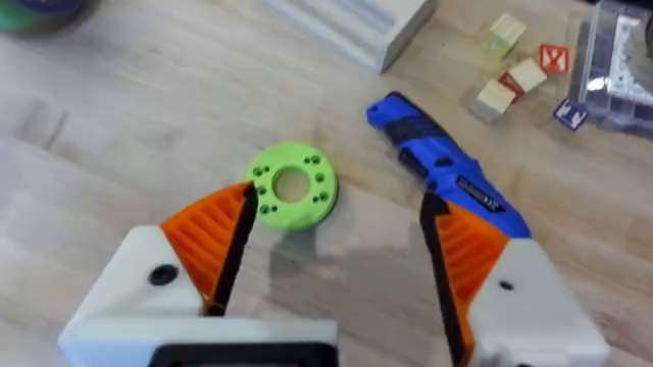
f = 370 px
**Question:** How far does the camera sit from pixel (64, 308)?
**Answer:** 35.1cm.

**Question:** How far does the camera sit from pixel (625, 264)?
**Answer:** 36.6cm.

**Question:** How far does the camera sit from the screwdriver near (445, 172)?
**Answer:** 34.4cm.

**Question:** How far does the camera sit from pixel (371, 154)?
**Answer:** 38.8cm.

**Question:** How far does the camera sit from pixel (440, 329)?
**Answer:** 35.1cm.

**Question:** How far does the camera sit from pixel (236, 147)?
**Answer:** 38.7cm.

